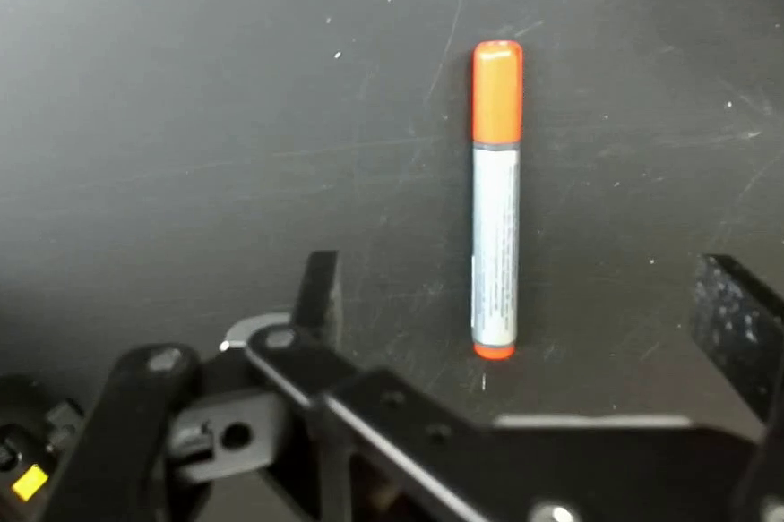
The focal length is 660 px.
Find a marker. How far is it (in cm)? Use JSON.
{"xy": [495, 113], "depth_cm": 24.4}
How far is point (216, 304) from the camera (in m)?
0.280
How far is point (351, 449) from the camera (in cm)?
9.1
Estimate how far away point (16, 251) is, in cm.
26.8
